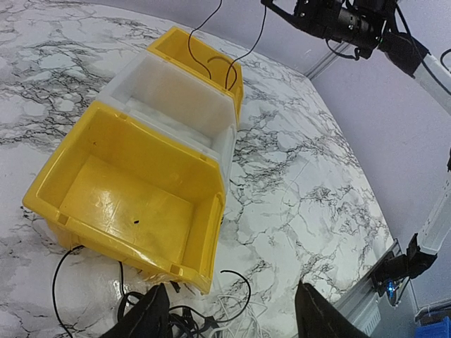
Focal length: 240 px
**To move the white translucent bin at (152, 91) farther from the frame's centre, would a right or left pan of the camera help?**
right

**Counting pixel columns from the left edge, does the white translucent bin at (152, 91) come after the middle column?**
no

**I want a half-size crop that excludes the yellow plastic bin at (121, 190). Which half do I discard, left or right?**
left

